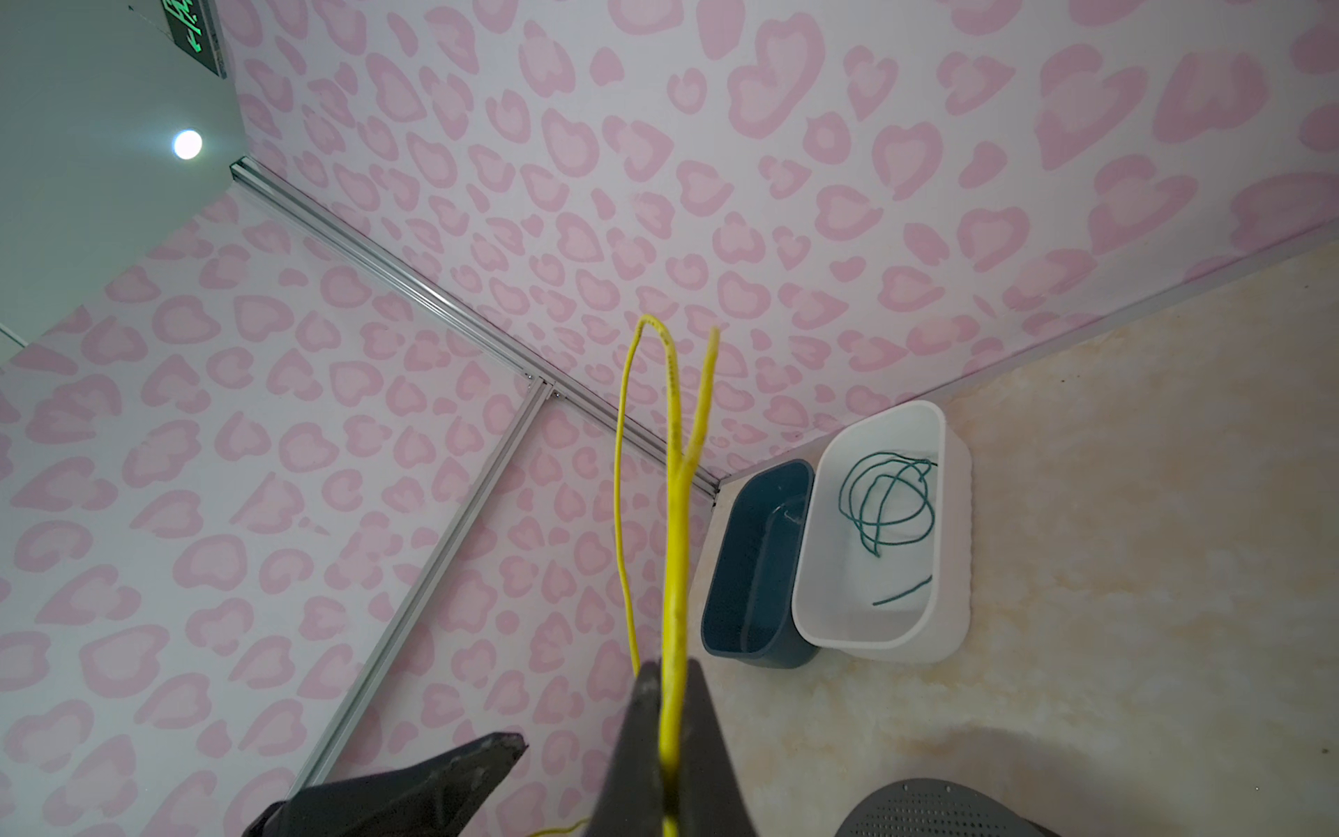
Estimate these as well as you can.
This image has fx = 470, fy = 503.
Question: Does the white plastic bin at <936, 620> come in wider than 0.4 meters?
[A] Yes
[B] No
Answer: B

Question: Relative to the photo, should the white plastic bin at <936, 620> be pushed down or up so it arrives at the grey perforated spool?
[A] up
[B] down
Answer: B

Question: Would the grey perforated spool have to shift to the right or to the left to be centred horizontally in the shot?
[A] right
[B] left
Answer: B

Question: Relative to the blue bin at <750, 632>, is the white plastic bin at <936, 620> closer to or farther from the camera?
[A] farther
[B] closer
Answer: B

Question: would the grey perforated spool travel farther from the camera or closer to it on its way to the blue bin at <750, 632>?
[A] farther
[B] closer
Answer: A

